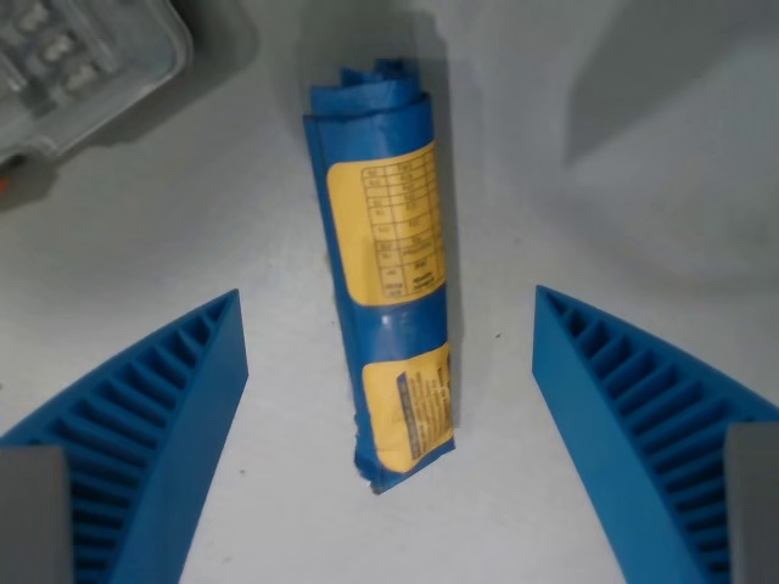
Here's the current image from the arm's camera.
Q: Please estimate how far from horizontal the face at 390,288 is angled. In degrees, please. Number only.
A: 4
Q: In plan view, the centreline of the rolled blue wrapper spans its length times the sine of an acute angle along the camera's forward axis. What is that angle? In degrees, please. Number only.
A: 84
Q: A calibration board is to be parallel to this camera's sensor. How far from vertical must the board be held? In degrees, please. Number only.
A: 65
